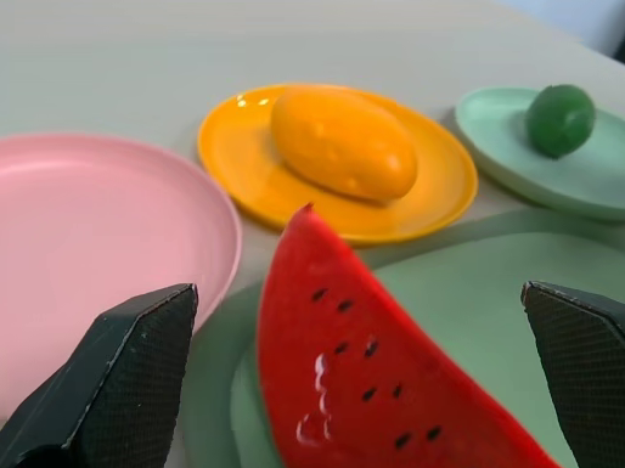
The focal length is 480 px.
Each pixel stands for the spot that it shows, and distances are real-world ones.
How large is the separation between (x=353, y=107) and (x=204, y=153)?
0.327ft

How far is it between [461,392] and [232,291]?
0.472 ft

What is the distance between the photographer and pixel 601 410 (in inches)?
2.90

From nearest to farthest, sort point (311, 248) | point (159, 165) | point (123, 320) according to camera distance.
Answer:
point (123, 320)
point (311, 248)
point (159, 165)

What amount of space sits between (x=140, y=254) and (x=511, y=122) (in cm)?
35.6

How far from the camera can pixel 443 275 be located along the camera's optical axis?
272mm

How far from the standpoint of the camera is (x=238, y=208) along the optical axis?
29.2cm

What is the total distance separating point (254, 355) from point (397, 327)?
0.291 feet

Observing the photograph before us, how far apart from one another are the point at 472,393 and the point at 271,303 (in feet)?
0.29

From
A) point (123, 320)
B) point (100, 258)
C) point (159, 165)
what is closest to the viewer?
point (123, 320)

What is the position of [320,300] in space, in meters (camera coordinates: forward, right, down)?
(0.167, 0.003, 0.024)

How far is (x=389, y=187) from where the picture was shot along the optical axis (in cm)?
29.9

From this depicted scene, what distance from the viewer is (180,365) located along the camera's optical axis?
0.09m

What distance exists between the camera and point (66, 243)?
252 millimetres

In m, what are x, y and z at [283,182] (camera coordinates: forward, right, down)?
(0.318, -0.019, -0.033)

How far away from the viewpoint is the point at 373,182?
29.7cm

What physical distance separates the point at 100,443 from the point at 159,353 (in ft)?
0.07

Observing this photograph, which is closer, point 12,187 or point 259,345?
point 259,345

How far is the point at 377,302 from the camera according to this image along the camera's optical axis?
150 mm

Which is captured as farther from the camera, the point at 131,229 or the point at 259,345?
the point at 131,229

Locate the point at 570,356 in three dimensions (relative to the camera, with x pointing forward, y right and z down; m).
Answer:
(0.083, 0.046, 0.022)

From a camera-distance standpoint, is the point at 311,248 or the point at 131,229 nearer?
the point at 311,248

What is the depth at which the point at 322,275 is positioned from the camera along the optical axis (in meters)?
0.17
